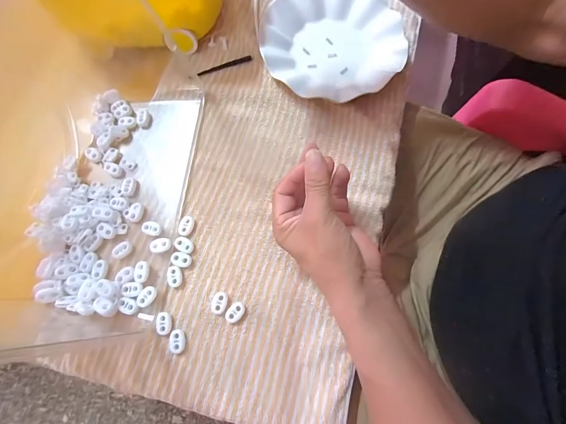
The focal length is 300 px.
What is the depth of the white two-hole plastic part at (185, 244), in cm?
32.8
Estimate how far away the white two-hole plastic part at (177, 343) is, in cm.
30.2
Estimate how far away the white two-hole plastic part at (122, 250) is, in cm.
32.4
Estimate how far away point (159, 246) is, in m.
0.320
